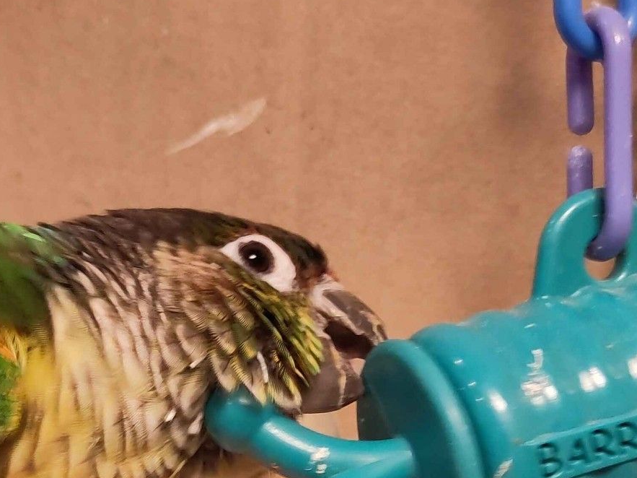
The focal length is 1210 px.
<question>Give me the longest visible dimension of the purple plastic chain link at (609, 127). I need it in cm. Round it. Don't use digits.</question>
<answer>Four centimetres.</answer>
<question>Camera distance of the purple plastic chain link at (609, 127) (cm)? Round it. Don't use digits.</question>
<answer>Seventeen centimetres.</answer>
<question>Distance of the purple plastic chain link at (609, 127) relative to the teal plastic barrel toy at (565, 433) (cm)? Round it. Don't use digits.</question>
<answer>Five centimetres.</answer>
